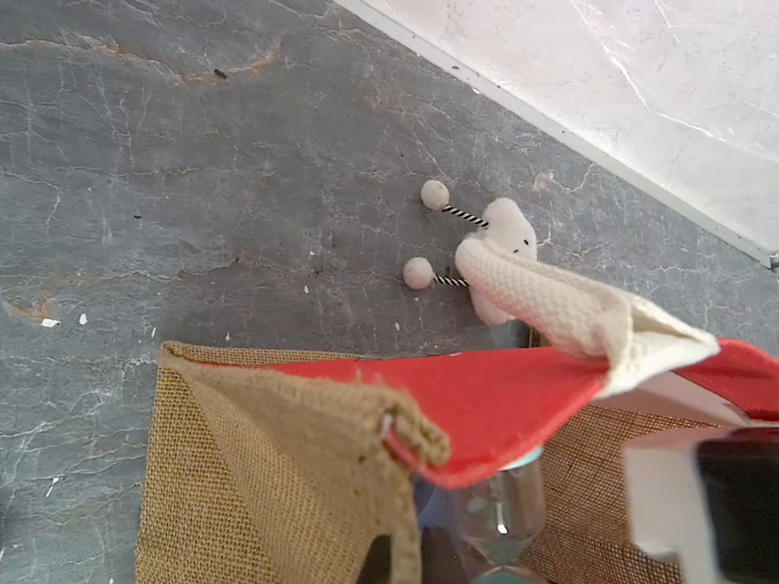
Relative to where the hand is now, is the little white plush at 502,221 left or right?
It's right for the little white plush at 502,221.
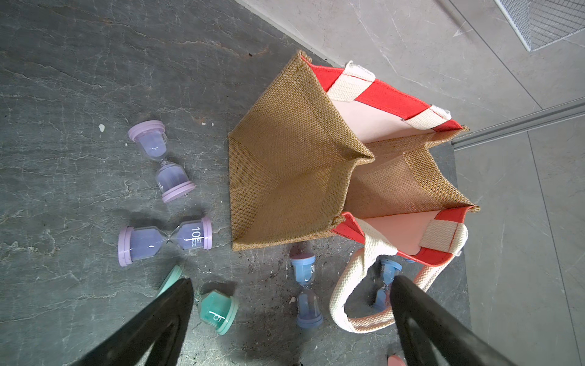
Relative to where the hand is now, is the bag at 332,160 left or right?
It's right for the bag at 332,160.
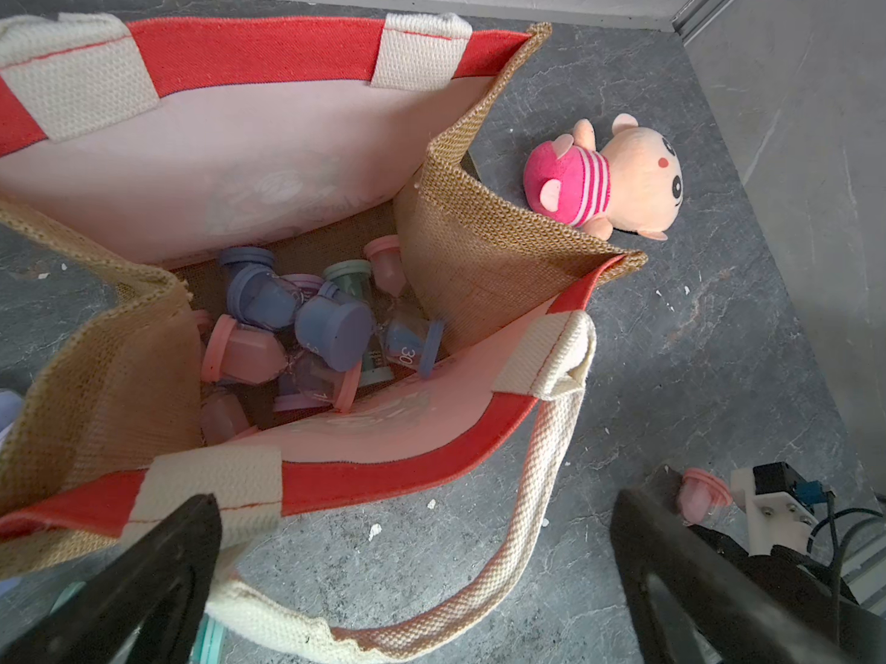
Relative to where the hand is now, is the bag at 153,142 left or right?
It's left for the bag at 153,142.
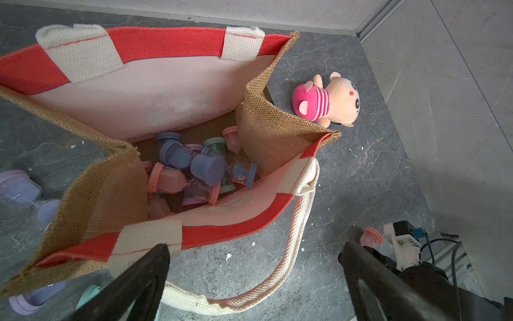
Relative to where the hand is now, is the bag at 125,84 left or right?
It's left for the bag at 125,84.
